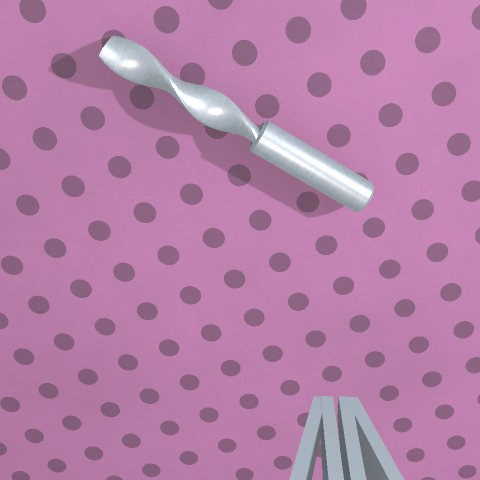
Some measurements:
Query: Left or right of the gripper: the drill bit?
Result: left
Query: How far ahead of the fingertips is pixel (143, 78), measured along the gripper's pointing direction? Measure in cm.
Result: 7.4 centimetres
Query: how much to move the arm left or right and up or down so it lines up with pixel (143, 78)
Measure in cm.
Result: 4.5 centimetres left, 4.3 centimetres up
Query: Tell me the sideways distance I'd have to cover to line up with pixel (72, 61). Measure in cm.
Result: 6.4 centimetres left
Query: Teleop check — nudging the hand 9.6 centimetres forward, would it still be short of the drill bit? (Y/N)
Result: N
